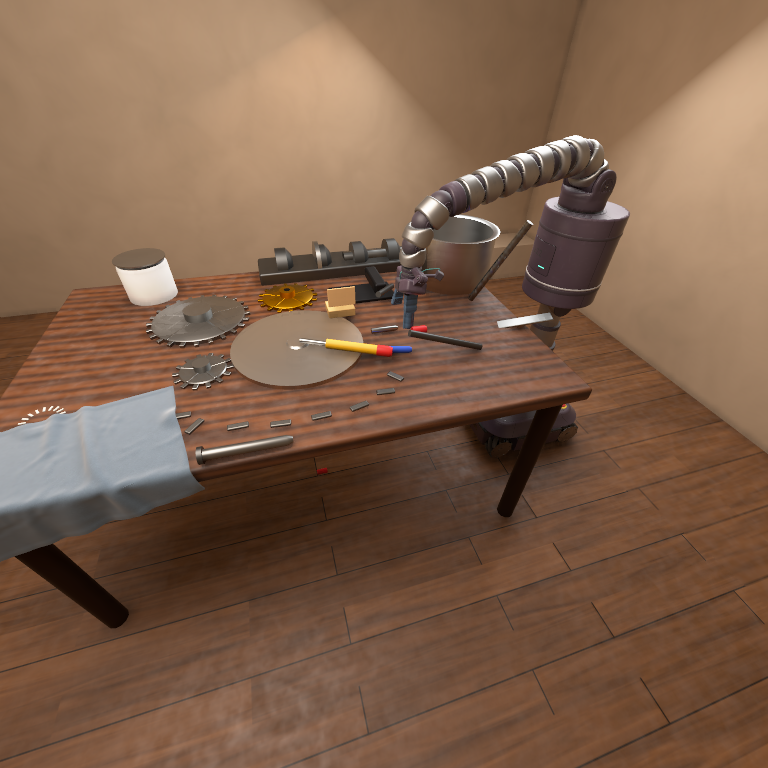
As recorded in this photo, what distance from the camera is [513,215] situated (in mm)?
3484

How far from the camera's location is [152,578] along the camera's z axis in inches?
57.47

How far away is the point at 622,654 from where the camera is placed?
1.310m

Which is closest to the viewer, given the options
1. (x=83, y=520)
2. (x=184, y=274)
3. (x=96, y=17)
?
(x=83, y=520)

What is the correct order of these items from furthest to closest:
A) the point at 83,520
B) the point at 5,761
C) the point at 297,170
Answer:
the point at 297,170 > the point at 5,761 > the point at 83,520

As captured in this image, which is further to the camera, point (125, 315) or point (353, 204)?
point (353, 204)

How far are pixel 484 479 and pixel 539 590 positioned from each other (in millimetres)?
516

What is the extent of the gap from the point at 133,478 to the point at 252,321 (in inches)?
27.75

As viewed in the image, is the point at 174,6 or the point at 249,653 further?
the point at 174,6

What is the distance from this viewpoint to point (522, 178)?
1.133 m

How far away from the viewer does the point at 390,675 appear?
1.250m

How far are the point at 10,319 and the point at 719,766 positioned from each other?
4393mm

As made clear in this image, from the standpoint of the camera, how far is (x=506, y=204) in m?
3.396

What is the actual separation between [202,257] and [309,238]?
840 mm

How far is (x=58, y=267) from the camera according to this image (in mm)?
2720

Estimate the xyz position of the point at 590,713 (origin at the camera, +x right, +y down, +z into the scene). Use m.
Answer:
(0.647, 1.032, 1.190)

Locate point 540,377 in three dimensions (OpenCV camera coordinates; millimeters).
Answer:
(497, -21, 1207)

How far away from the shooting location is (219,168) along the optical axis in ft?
8.593

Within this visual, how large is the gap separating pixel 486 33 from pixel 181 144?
7.117 feet

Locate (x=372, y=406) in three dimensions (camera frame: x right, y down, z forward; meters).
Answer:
(-0.033, 0.064, 1.089)

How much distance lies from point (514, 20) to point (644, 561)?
3.341m

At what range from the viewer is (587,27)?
2.597 m

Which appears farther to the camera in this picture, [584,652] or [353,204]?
[353,204]
